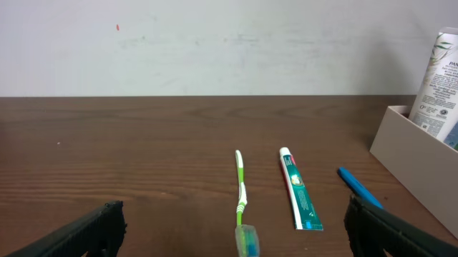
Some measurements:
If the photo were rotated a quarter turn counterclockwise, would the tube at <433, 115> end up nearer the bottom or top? Top.
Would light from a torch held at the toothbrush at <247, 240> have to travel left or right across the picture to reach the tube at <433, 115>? Right.
